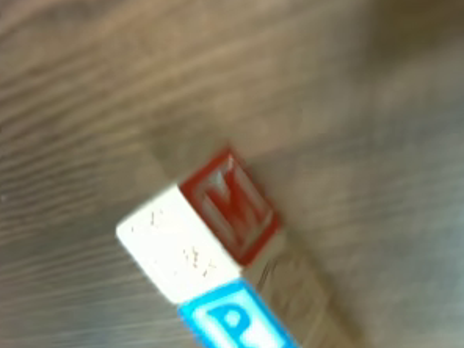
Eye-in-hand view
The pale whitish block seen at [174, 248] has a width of 30 millimetres.
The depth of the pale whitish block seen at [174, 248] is 143 millimetres.
